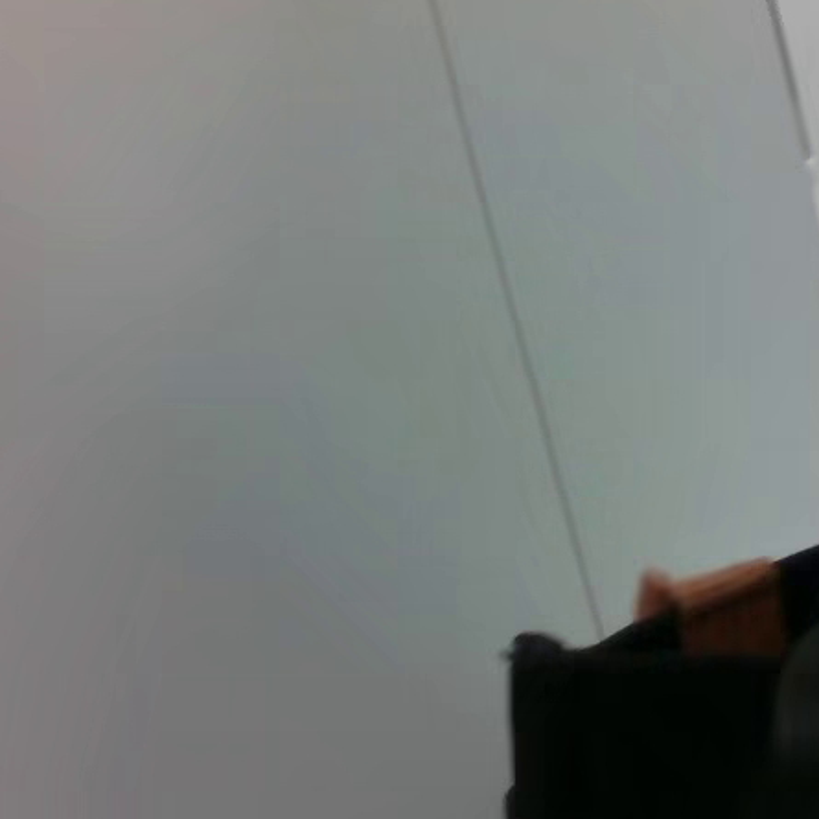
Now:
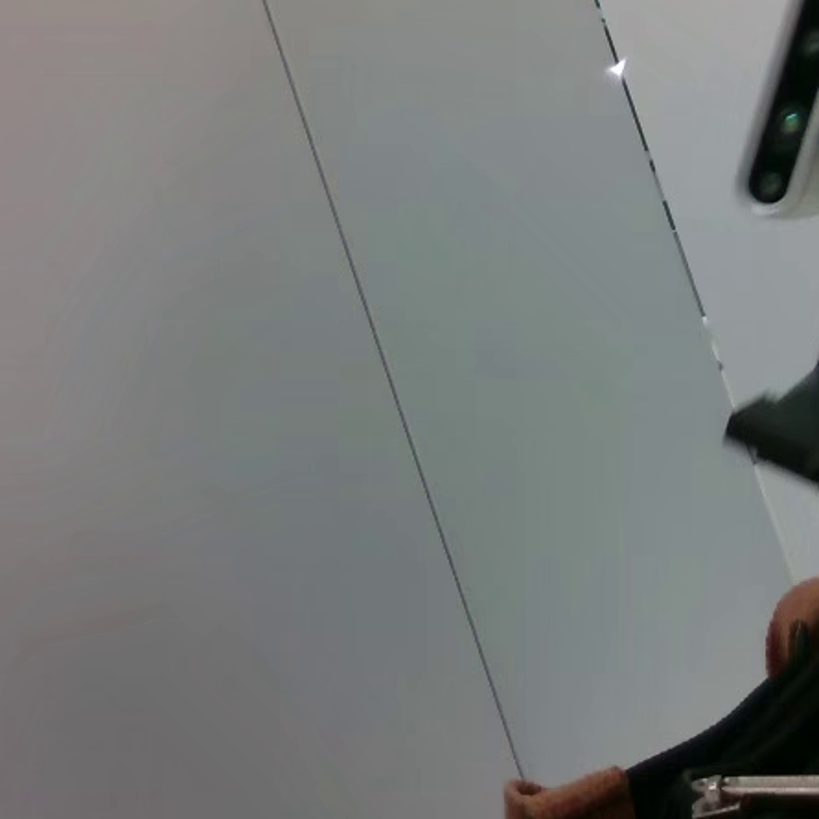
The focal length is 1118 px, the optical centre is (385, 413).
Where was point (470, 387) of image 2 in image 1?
[560, 208]
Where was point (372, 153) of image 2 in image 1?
out of view
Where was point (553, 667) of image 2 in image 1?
[626, 499]
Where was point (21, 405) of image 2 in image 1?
[104, 195]
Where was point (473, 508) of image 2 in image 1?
[556, 335]
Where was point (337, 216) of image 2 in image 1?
[431, 12]
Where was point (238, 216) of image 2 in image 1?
[328, 5]
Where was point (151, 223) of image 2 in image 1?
[238, 7]
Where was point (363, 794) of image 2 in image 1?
[435, 607]
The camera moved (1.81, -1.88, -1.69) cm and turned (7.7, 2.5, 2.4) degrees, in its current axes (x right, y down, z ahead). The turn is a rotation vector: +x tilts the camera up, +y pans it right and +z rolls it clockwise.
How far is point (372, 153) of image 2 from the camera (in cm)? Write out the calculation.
In image 1: out of view, so can't triangulate
Estimated depth ≈ 67.5 cm
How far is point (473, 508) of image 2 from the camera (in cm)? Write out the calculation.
In image 1: (556, 335)
Lens distortion: small
Corrected for the turn = (556, 335) rotated by (-7.7, -2.5, -2.4) degrees = (506, 479)
Shift in x = 506 - 473 = 33 px
Pixels from centre = 506 - 385 = 121 px
Depth = (focal length * move right - pixels from centre * move ahead) / shift = (1118 * 1.81 - 121 * (-1.69)) / 33 = (2023.58 - (-204.49)) / 33 = 2228.07 / 33 = 67.5 cm
